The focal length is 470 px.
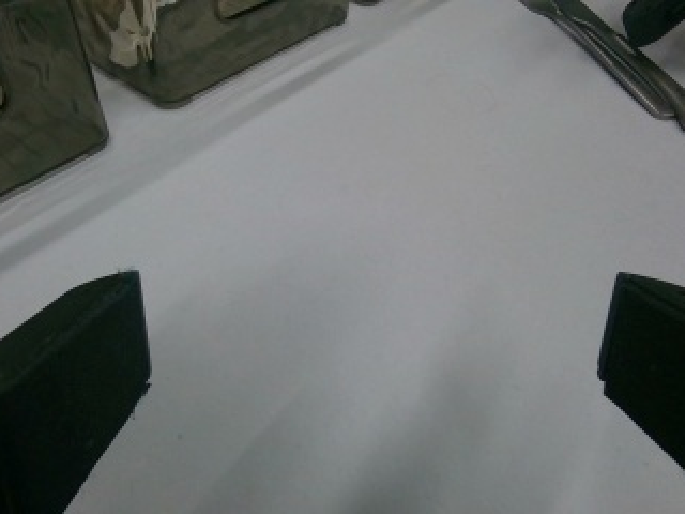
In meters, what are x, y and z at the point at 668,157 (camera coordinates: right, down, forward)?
(0.170, -0.052, 0.244)

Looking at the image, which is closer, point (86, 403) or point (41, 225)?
point (86, 403)

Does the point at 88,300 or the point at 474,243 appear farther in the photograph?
the point at 474,243

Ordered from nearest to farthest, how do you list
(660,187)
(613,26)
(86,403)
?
(86,403) → (660,187) → (613,26)

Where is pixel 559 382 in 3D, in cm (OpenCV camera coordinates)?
(7.1, 4.1, 15.4)

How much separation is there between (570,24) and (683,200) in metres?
0.174

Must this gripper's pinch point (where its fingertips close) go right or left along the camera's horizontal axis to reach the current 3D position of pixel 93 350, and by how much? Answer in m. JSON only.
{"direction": "left", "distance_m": 0.045}

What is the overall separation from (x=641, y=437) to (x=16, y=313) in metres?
0.200

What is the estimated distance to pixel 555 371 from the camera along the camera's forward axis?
0.156 meters

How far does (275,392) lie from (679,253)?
18.0cm

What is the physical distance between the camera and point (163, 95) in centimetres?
21.4

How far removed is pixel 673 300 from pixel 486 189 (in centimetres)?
14.1

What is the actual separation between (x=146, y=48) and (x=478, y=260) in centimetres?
16.6

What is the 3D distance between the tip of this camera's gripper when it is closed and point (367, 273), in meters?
0.059

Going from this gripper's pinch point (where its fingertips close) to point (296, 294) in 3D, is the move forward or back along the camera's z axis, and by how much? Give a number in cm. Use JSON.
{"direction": "forward", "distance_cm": 4.9}

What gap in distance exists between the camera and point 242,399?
5.37 inches

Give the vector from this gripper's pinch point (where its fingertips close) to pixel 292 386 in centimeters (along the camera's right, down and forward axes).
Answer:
(-2.2, 3.2, 2.7)

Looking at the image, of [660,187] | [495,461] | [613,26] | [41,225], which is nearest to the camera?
[495,461]

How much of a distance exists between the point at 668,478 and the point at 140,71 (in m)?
0.253

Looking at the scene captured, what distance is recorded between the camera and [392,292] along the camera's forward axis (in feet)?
0.552

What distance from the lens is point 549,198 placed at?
0.213 m

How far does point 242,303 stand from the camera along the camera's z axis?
0.158m

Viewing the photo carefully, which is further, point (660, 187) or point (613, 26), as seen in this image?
point (613, 26)

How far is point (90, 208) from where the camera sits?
17.5cm

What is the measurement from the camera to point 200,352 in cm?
14.4

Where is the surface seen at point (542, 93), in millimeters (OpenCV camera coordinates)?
(116, -95, 272)

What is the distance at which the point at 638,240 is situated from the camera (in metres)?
0.202
